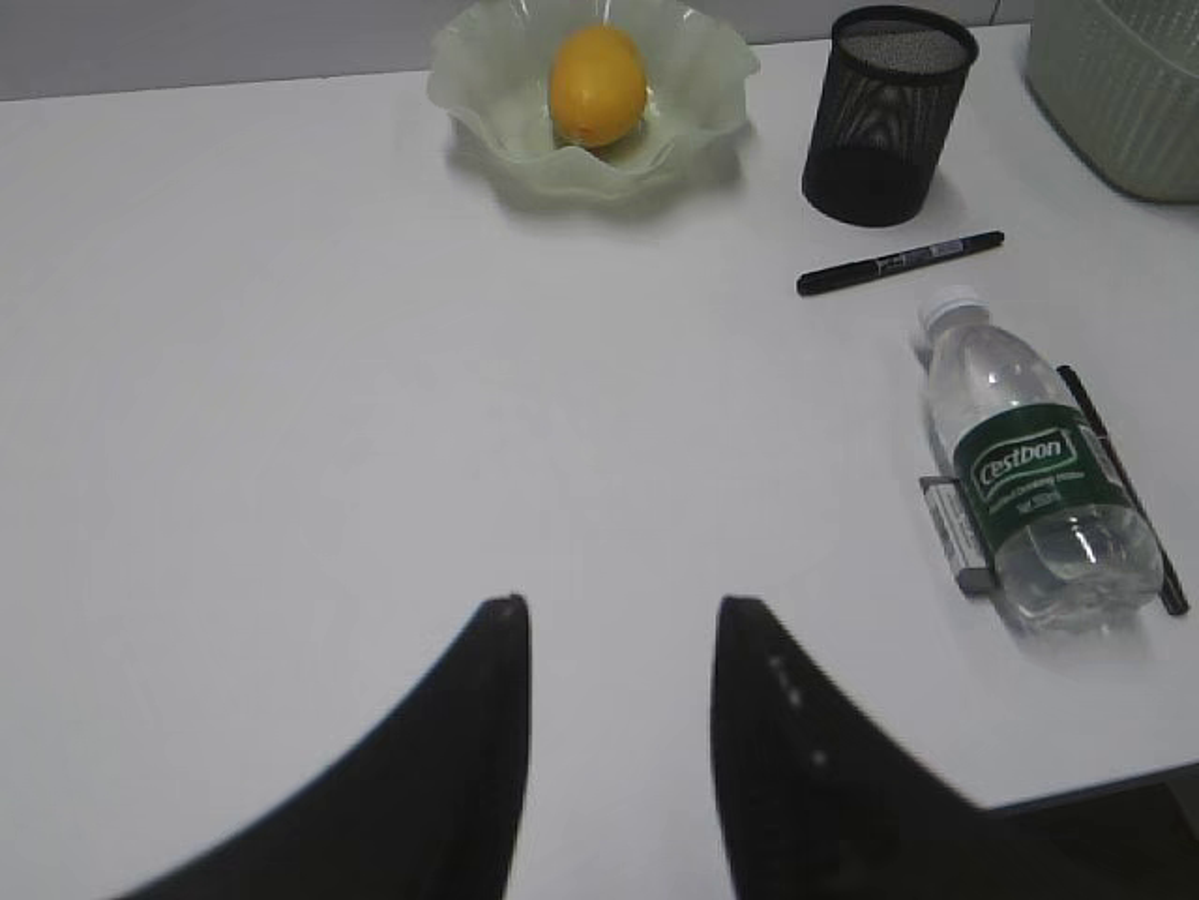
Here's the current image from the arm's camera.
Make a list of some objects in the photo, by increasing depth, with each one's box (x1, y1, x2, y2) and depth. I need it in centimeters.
- clear plastic water bottle: [920, 287, 1162, 630]; 35.9 cm
- black marker: [1057, 366, 1190, 617]; 39.7 cm
- black mesh pen holder: [802, 6, 978, 227]; 49.6 cm
- black marker: [796, 231, 1004, 296]; 52.7 cm
- gray plastic basket: [1027, 0, 1199, 202]; 57.1 cm
- orange fruit: [549, 24, 646, 148]; 58.3 cm
- pale green bowl: [427, 0, 759, 199]; 60.8 cm

